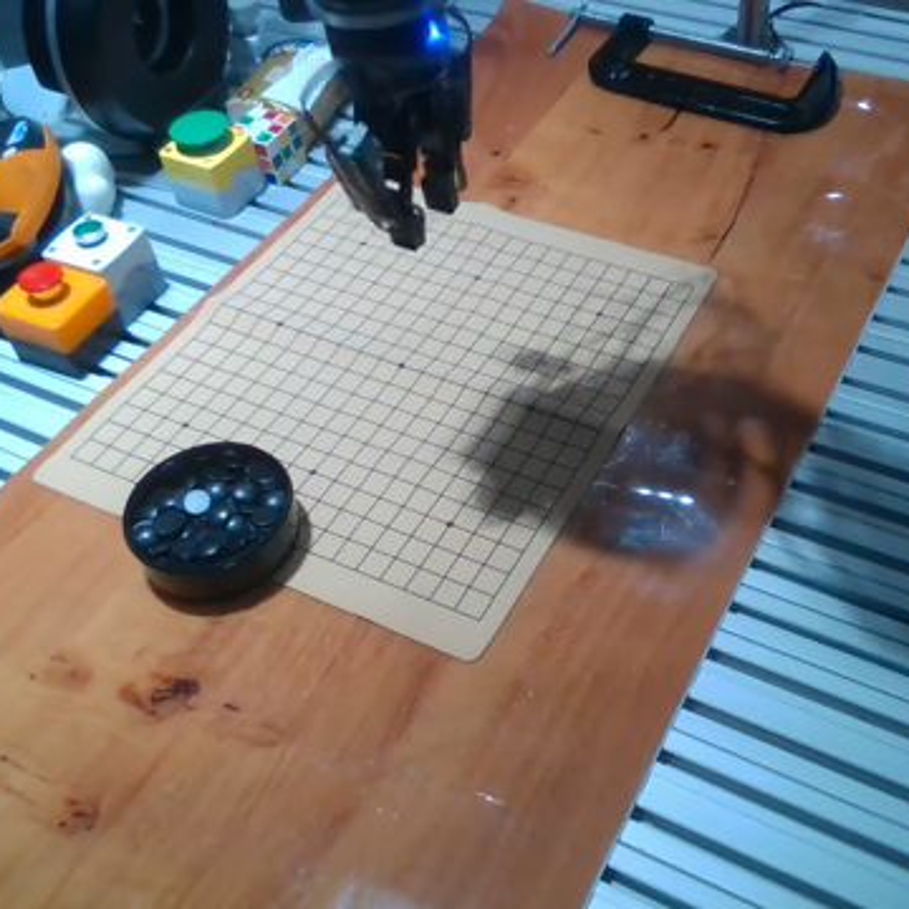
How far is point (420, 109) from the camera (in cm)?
78.0
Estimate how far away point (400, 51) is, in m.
0.715
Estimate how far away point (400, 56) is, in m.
0.717
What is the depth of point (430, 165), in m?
0.843
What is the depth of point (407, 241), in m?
0.825
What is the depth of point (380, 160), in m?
0.791
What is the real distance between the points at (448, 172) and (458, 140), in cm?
2.5
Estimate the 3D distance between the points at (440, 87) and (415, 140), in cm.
4.6
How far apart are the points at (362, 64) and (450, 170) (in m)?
0.129
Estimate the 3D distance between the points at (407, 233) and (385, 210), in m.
0.042
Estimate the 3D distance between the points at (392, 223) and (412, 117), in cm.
8.0
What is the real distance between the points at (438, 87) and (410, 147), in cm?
5.1
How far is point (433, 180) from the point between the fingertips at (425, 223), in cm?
3.2
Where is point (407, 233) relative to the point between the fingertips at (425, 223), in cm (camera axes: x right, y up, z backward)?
-0.8, -1.3, 3.1
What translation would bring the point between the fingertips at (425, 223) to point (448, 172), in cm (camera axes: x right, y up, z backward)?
1.8, 3.4, 1.3
